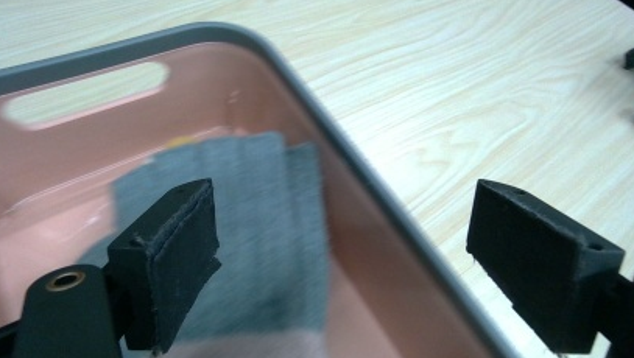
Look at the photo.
I want the one farther from the camera, the folded grey cloth at (248,224) or the surface at (580,341). -> The folded grey cloth at (248,224).
which is deeper the surface at (309,125) or the surface at (399,228) -> That would be the surface at (309,125).
Say which is nearer to the lens: the surface at (243,335) or the surface at (570,42). -> It's the surface at (243,335).
I want to know how far the surface at (469,115) is from the camera. -> 323 millimeters or so.
How far would I have to move to get from the folded grey cloth at (248,224) to the surface at (580,341) in a straight line? -> Looks like 153 millimeters.
What is the depth value of the surface at (235,44)? -> Roughly 204 millimeters.
